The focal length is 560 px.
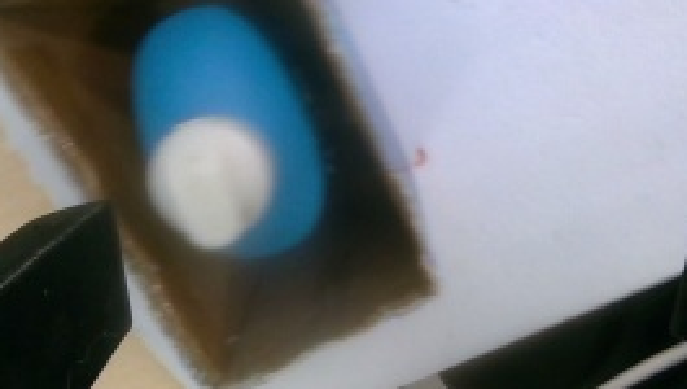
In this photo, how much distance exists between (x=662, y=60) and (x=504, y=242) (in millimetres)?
140

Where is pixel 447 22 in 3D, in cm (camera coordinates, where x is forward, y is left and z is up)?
(32.3, -5.9, 9.9)

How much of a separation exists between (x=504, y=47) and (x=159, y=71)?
8.63 inches

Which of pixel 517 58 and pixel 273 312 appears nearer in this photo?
pixel 273 312

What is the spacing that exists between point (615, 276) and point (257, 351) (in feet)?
0.85

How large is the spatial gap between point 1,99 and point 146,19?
0.12 metres

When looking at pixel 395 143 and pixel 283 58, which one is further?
pixel 395 143

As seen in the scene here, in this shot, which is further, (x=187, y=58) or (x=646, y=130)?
(x=646, y=130)

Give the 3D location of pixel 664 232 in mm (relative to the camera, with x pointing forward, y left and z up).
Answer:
(356, -204, -24)

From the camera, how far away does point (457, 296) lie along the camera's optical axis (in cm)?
37.4

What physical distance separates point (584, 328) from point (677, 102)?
22.6 centimetres

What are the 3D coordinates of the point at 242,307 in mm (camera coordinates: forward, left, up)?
(251, 45, -51)

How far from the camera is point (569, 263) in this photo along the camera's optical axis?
365mm

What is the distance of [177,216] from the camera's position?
149 millimetres

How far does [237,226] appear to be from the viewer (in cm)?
14.8

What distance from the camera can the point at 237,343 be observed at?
22.8 centimetres

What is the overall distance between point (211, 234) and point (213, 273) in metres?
0.10

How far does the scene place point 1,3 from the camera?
175mm

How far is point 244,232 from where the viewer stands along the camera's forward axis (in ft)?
0.50

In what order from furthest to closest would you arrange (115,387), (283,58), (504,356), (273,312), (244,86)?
1. (504,356)
2. (115,387)
3. (273,312)
4. (283,58)
5. (244,86)

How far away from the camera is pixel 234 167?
5.80 inches

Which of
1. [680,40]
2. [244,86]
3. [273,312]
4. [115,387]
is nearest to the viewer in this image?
[244,86]

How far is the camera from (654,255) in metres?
0.36
